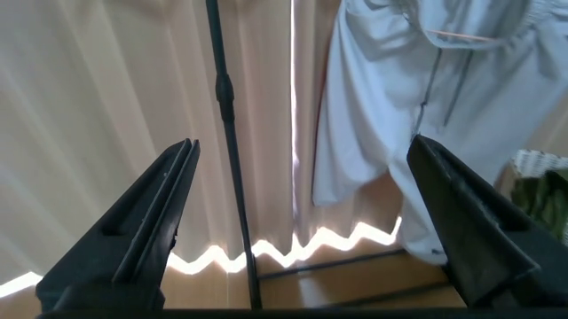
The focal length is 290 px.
The photo places the spot at pixel 175,85 at a depth of 704 millimeters.
The estimated depth of the spot at pixel 323,41 from the camera is 687 millimeters.
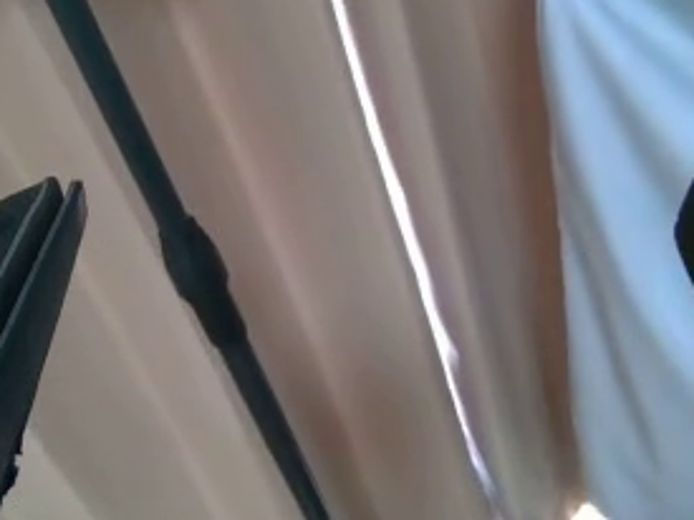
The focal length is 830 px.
The photo places the spot at pixel 177,518 at a depth of 920 millimeters.
The estimated depth of the spot at pixel 657,41 from the camera is 609 millimeters.
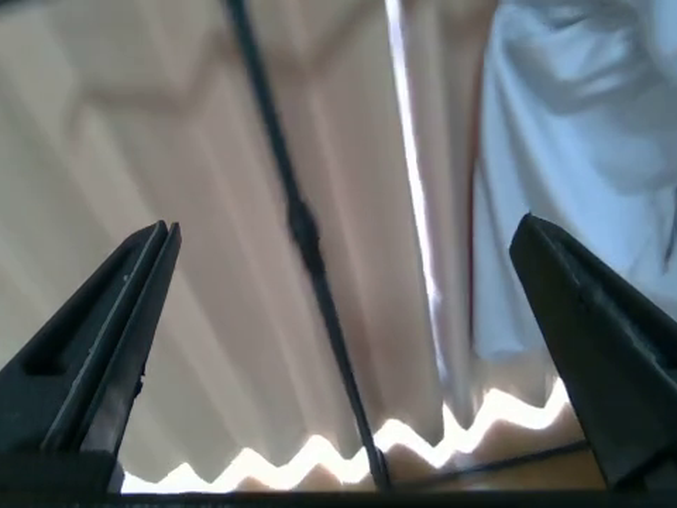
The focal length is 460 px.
The photo places the spot at pixel 446,452 at a depth of 1095 millimeters.
The estimated depth of the spot at pixel 453,44 from the camera is 573 millimeters.
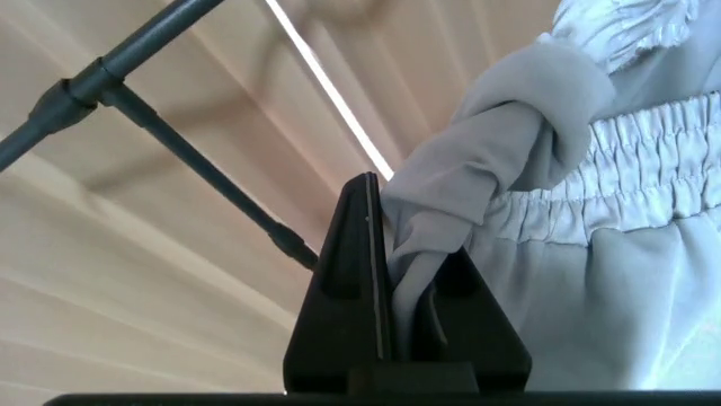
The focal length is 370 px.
The photo places the spot at pixel 46,79 at a depth of 457 millimeters.
The estimated depth of the spot at pixel 347,169 from the camera is 720 millimeters.
